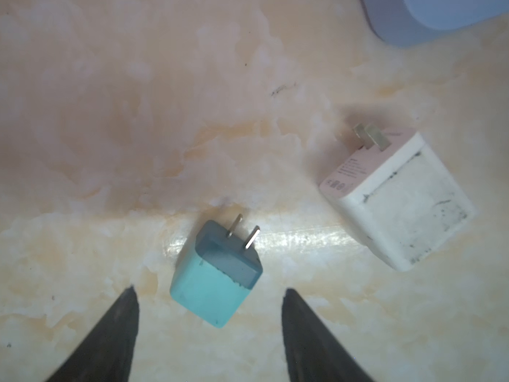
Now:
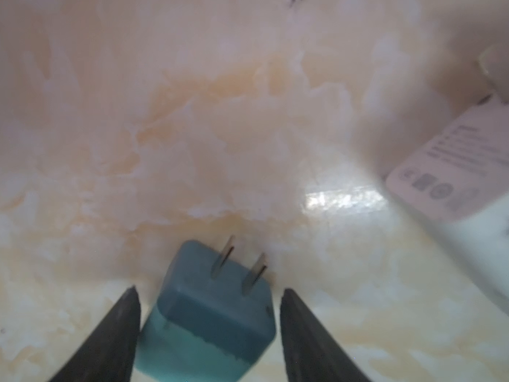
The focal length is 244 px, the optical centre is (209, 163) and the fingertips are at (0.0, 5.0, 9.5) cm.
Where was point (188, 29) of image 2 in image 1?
[220, 99]
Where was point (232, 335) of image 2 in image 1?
[238, 268]
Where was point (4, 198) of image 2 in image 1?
[84, 189]
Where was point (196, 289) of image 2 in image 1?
[220, 241]
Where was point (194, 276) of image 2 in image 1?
[216, 235]
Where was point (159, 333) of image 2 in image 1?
[195, 269]
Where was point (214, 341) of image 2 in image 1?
[227, 273]
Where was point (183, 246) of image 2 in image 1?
[205, 224]
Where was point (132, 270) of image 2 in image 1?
[166, 243]
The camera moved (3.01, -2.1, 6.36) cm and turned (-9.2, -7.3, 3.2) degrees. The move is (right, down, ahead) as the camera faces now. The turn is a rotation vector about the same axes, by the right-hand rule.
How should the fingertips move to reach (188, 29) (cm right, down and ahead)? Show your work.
Same point in image 1: (220, 99)
Lens distortion: small
With the camera's turn undone = (220, 99) rotated by (9.2, 7.3, -3.2) degrees = (248, 52)
Disparity in x = 248 - 188 = 60 px
Pixels from centre = 248 - 209 = 39 px
Depth = (focal length × move right - pixels from centre × move ahead) / disparity = (244 × 3.01 - 39 × 6.36) / 60 = (734.44 - 248.04) / 60 = 486.4 / 60 = 8.1 cm
Right of the camera ≈ -0.7 cm
Down from the camera ≈ -4.2 cm
From the fingertips = (right, down, depth) - fingertips = (-0.7, -4.2, 8.1) - (0.0, 5.0, 9.5) = (-0.7, -9.2, -1.4) cm
If I closed now, would that point be between the fingertips? no
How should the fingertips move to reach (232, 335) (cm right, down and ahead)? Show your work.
Same point in image 1: (238, 268)
Lens distortion: small
With the camera's turn undone = (238, 268) rotated by (9.2, 7.3, -3.2) degrees = (272, 224)
Disparity in y = 224 - 335 = -111 px
Pixels from centre = 224 - 163 = 61 px
Depth = (focal length × move down - pixels from centre × move ahead) / disparity = (244 × (-2.1) - 61 × 6.36) / (-111) = (-512.4 - 387.96) / (-111) = -900.36 / (-111) = 8.1 cm
Right of the camera ≈ 0.8 cm
Down from the camera ≈ 5.4 cm
From the fingertips = (right, down, depth) - fingertips = (0.8, 5.4, 8.1) - (0.0, 5.0, 9.5) = (0.8, 0.4, -1.4) cm
If I closed now, would that point be between the fingertips? yes
